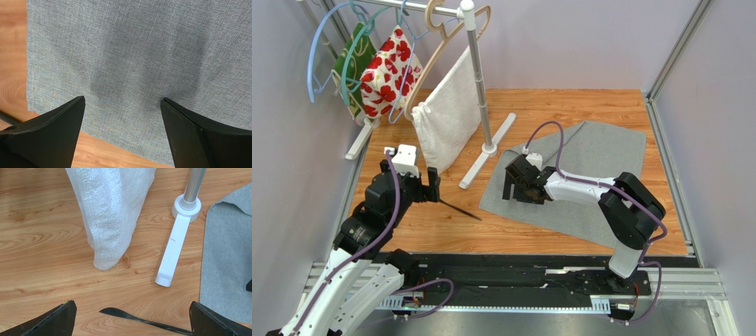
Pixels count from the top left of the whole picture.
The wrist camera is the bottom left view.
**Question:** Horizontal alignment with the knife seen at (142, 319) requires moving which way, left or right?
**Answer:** Right

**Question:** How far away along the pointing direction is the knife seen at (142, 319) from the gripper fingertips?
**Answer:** 10.7 cm

